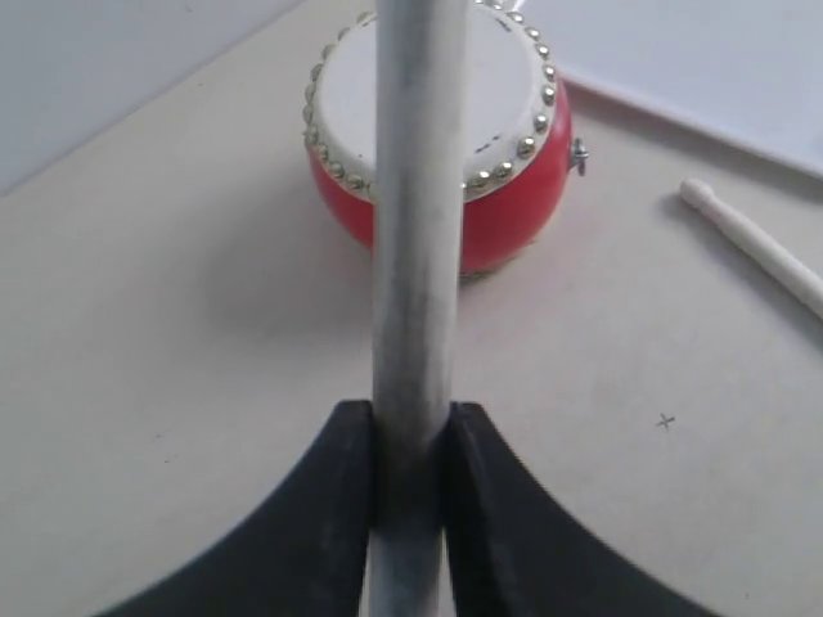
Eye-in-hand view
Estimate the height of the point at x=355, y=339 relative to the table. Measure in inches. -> ~0.0in
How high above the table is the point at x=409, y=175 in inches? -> ~10.7in
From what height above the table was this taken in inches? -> ~13.8in
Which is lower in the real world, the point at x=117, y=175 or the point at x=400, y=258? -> the point at x=117, y=175
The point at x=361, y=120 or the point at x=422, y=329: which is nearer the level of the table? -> the point at x=361, y=120
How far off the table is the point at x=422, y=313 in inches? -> ~10.2in
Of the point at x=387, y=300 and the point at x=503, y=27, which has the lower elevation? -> the point at x=503, y=27
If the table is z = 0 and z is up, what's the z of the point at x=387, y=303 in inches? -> ~10.2in
